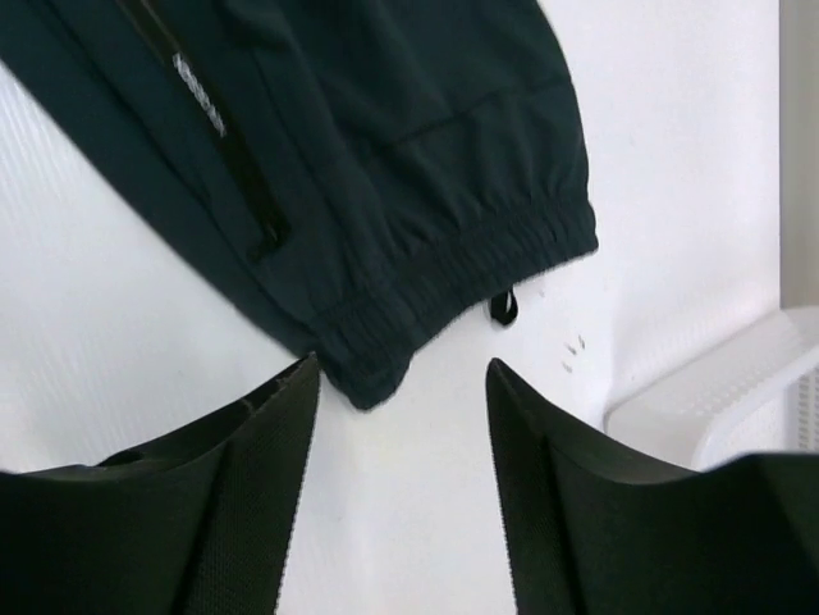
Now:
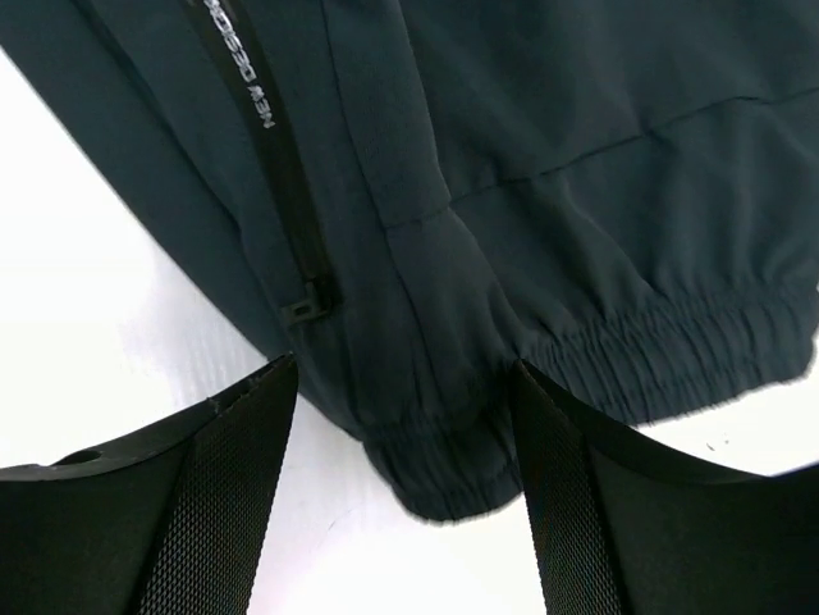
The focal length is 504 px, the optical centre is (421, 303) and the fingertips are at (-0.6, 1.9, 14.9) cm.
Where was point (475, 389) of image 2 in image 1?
[385, 269]
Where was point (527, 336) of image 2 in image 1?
[413, 241]
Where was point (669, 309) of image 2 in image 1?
[497, 218]
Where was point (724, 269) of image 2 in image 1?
[525, 191]
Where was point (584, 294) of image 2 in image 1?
[442, 216]
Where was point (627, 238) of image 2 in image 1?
[461, 178]
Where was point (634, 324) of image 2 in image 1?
[478, 230]
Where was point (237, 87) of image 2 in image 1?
[199, 112]
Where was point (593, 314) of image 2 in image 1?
[451, 228]
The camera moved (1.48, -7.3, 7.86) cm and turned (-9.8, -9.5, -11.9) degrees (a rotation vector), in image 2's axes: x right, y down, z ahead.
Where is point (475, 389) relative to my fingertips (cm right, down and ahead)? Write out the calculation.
In image 1: (385, 269)
Lens distortion: small
With the camera's turn undone = (385, 269) rotated by (9.8, 9.5, 11.9) degrees = (486, 183)
Parallax in y = 183 - 389 = -206 px
Pixels from centre = 183 - 303 = -120 px
Depth = (focal length · move down - pixels from centre · move ahead) / parallax = (504 · (-7.3) - (-120) · 7.86) / (-206) = (-3679.2 - (-943.2)) / (-206) = -2736 / (-206) = 13.3 cm
Right of the camera = (x - centre x) · depth / focal length = (475 - 421) · 13.3 / 504 = 1.4 cm
Down from the camera = (y - centre y) · depth / focal length = (389 - 303) · 13.3 / 504 = 2.3 cm
From the fingertips = (right, down, depth) - fingertips = (1.4, 2.3, 13.3) - (-0.6, 1.9, 14.9) = (2.0, 0.4, -1.6) cm
Is that point where the fingertips would close? maybe
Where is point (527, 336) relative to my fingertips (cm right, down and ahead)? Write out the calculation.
In image 1: (413, 241)
Lens distortion: small
With the camera's turn undone = (413, 241) rotated by (9.8, 9.5, 11.9) degrees = (521, 158)
Parallax in y = 158 - 336 = -178 px
Pixels from centre = 158 - 303 = -145 px
Depth = (focal length · move down - pixels from centre · move ahead) / parallax = (504 · (-7.3) - (-145) · 7.86) / (-178) = (-3679.2 - (-1139.7)) / (-178) = -2539.5 / (-178) = 14.3 cm
Right of the camera = (x - centre x) · depth / focal length = (527 - 421) · 14.3 / 504 = 3.0 cm
Down from the camera = (y - centre y) · depth / focal length = (336 - 303) · 14.3 / 504 = 0.9 cm
From the fingertips = (right, down, depth) - fingertips = (3.0, 0.9, 14.3) - (-0.6, 1.9, 14.9) = (3.6, -1.0, -0.6) cm
Is that point where the fingertips would close? maybe
